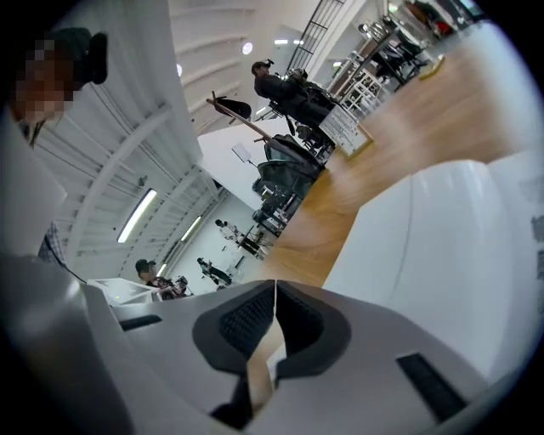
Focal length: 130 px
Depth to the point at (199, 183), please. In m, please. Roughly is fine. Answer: 3.7 metres
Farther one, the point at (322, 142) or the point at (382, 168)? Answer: the point at (322, 142)
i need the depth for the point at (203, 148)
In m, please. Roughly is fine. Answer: 2.9 metres
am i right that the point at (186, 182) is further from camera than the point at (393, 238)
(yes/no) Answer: yes
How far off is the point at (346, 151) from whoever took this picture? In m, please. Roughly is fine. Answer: 0.4 metres
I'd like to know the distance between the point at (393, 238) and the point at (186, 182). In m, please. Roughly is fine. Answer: 3.8 metres
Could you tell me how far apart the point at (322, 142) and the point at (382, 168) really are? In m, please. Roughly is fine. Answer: 4.0 metres
